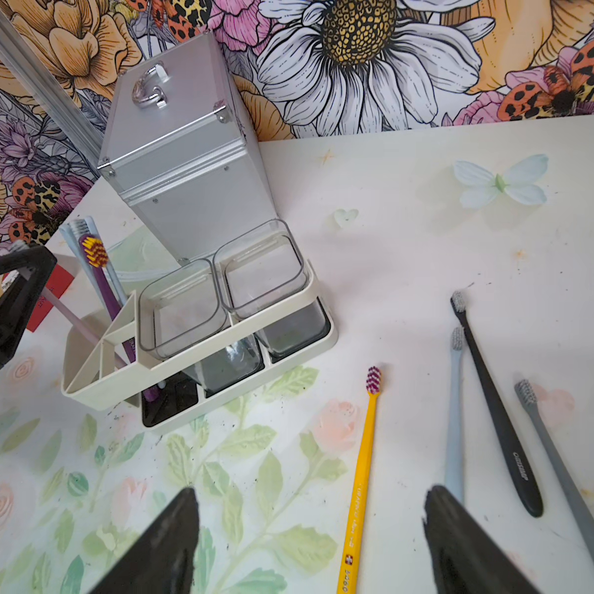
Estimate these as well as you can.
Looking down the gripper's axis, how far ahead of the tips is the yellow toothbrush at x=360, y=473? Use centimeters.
That'd be 13.2 cm.
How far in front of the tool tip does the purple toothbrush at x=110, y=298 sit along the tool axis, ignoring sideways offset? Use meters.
About 0.207 m, forward only.
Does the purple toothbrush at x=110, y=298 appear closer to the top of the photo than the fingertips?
Yes.
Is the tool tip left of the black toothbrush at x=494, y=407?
yes
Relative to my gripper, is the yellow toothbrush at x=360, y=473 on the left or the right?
Right for the yellow toothbrush at x=360, y=473.
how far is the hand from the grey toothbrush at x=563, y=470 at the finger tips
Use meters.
0.248 m in a straight line.
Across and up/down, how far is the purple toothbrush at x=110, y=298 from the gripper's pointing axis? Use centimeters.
In the end effector's frame, pointing the fingers straight at the purple toothbrush at x=110, y=298 calls for a shift of 18.2 cm to the left and 3.7 cm down.
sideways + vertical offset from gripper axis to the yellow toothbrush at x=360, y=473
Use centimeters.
You'd move 4.0 cm to the right and 15.3 cm down.
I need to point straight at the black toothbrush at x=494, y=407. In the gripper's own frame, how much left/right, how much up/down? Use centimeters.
To line the gripper up with the black toothbrush at x=494, y=407 in its own frame, it should move 15.2 cm to the right and 10.4 cm down.
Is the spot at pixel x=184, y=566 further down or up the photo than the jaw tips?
The spot at pixel x=184, y=566 is further down in the photo.
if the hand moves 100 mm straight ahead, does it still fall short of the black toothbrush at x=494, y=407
yes
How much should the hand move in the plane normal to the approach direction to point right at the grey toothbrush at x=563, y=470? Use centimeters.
Aligning the claw with the grey toothbrush at x=563, y=470 in the tool frame takes 18.6 cm to the right and 12.2 cm down.
